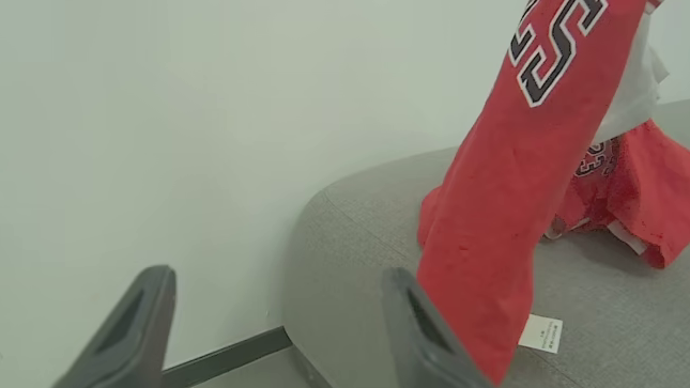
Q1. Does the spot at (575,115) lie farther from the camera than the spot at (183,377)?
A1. no

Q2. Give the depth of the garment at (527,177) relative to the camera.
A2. About 13.8 in from the camera.

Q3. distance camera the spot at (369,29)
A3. About 28.3 in.

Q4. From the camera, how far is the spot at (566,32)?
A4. I'd say 12.9 in.

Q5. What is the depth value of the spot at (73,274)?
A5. Somewhere near 23.1 in.

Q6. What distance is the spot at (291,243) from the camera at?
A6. Maybe 27.5 in.

